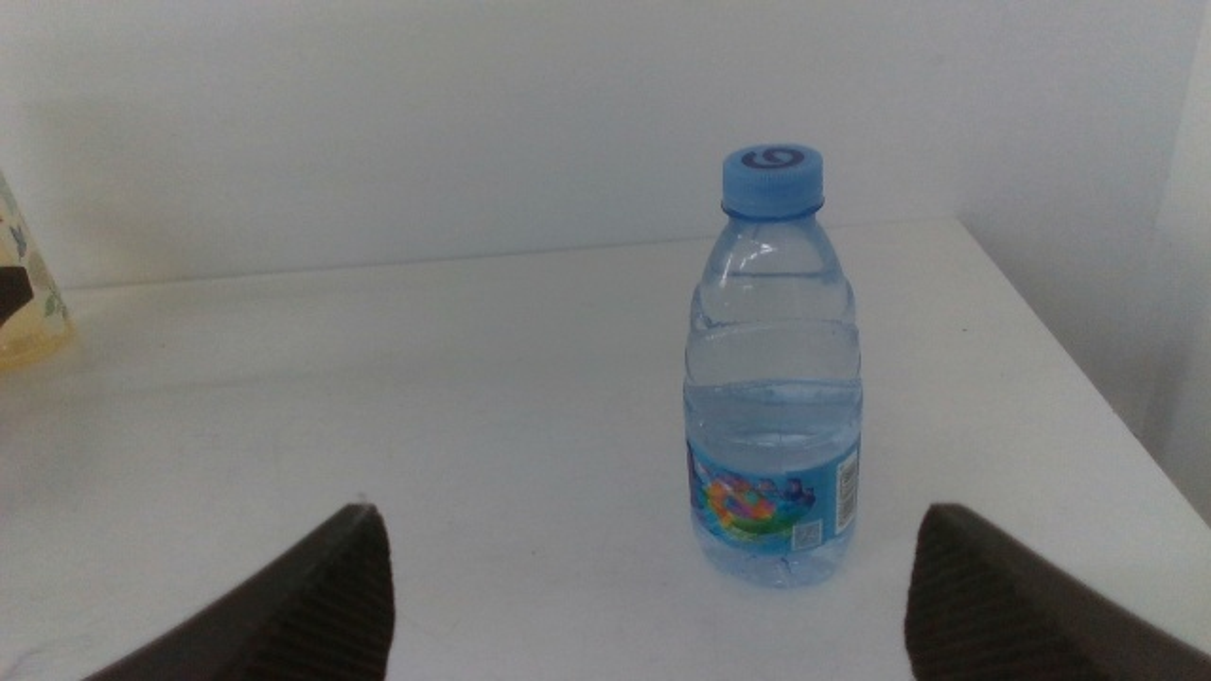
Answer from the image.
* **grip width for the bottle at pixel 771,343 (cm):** 6
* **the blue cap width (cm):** 3
